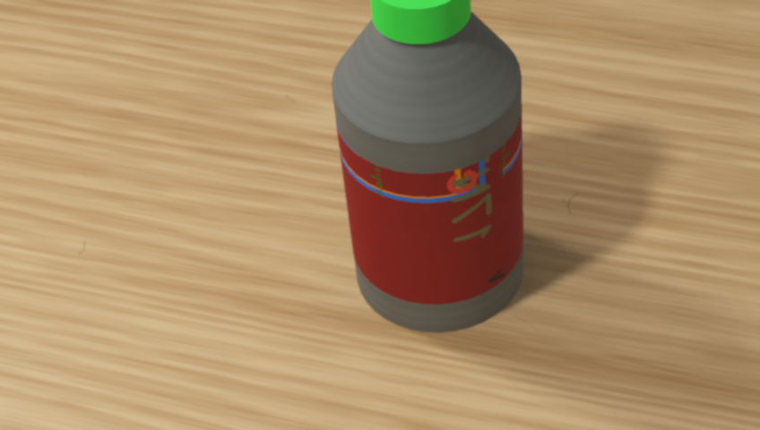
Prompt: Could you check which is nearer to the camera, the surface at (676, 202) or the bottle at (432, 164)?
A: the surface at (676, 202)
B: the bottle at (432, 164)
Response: B

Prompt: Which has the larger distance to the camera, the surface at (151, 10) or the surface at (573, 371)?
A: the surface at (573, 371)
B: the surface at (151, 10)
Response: B

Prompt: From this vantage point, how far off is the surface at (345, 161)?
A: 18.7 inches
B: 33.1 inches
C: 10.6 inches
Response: A

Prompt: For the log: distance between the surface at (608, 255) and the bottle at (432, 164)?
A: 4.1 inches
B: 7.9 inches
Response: A

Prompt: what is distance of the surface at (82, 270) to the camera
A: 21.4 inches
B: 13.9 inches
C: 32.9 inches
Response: A

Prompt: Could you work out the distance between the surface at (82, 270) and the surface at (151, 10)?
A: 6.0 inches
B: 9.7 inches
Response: A

